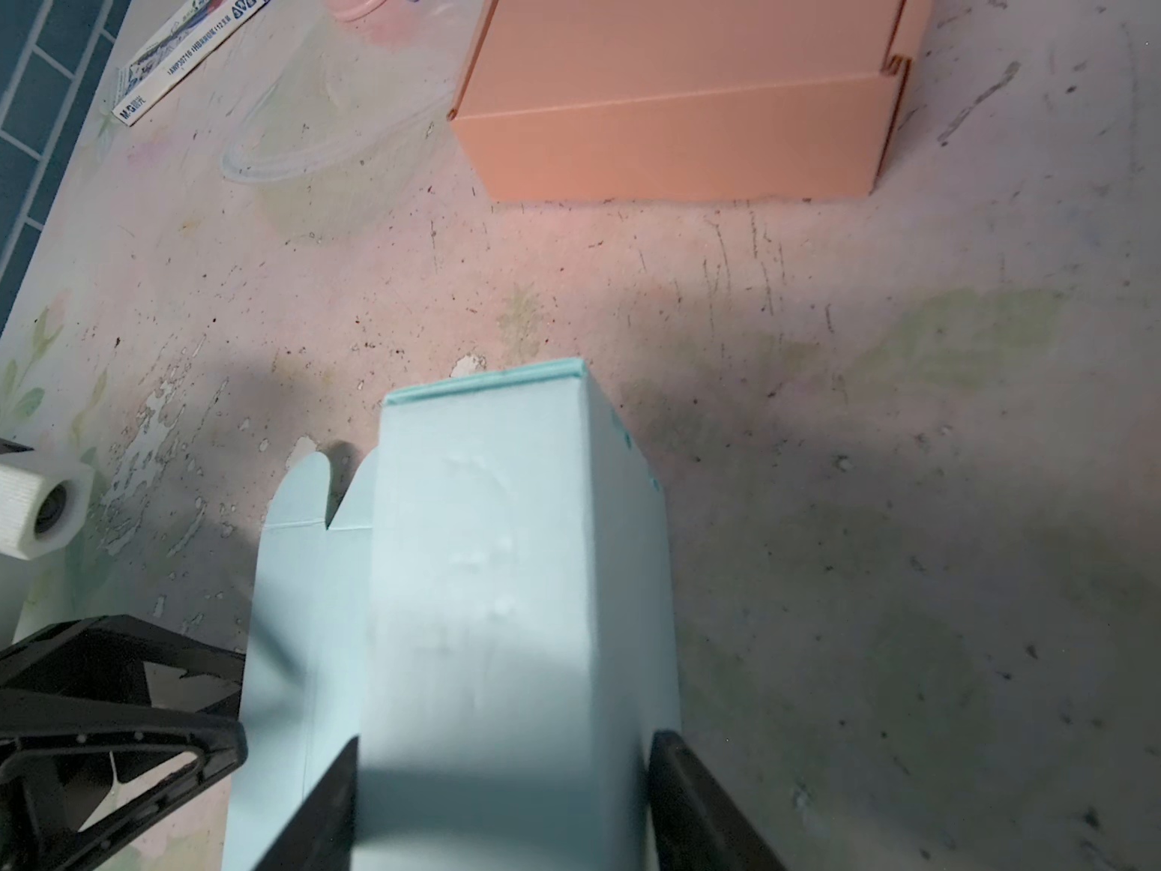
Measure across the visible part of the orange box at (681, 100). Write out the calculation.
Actual size ≈ 14.7 cm
Endpoints: (455, 100), (900, 100)
Size in the image = 900 − 455 = 445 px
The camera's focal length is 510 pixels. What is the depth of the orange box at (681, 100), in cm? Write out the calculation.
Distance = focal length × actual size ÷ size in the image = 510 × 14.7 ÷ 445 = 16.8 cm
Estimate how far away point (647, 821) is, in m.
0.091
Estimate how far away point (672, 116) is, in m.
0.162
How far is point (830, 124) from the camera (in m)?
0.146
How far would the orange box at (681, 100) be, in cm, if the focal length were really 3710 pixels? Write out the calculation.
Distance = focal length × actual size ÷ size in the image = 3710 × 14.7 ÷ 445 = 122.6 cm
